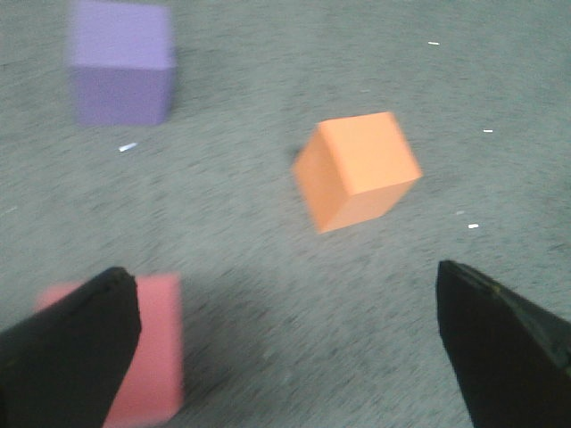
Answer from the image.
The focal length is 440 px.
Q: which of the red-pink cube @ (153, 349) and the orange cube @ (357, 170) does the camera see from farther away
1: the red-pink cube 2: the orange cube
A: 2
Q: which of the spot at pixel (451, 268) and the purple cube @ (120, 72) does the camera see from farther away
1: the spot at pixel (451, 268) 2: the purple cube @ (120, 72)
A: 2
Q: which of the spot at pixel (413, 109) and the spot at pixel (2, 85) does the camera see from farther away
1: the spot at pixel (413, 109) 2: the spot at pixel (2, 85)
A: 1
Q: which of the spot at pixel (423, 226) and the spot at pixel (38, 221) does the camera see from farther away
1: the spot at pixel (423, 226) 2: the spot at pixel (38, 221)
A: 1
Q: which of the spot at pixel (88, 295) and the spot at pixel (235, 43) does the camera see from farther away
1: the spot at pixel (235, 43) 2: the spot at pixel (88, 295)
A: 1
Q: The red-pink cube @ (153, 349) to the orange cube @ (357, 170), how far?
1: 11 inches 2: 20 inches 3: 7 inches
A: 3
